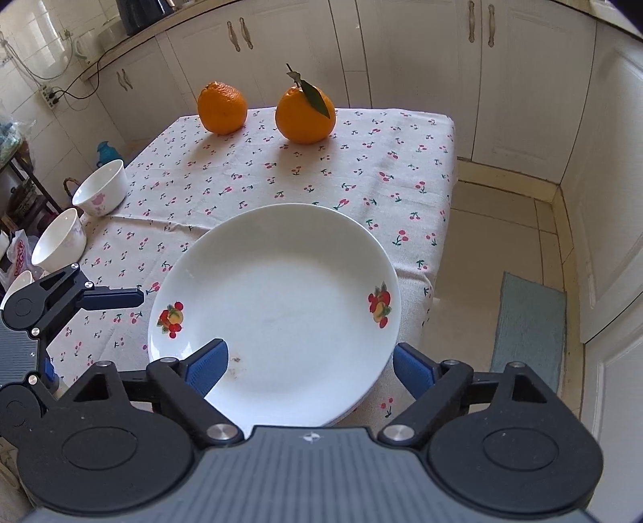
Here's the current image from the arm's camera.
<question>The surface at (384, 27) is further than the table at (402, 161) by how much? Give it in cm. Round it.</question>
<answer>approx. 34 centimeters</answer>
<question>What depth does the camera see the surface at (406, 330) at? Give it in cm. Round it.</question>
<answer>approx. 21 centimeters</answer>
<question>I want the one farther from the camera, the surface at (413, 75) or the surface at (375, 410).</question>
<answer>the surface at (413, 75)</answer>
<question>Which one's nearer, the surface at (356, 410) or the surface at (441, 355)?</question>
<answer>the surface at (356, 410)</answer>
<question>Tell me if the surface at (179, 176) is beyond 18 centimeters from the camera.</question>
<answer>yes</answer>
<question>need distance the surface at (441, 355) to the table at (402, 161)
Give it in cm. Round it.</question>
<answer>approx. 57 centimeters</answer>
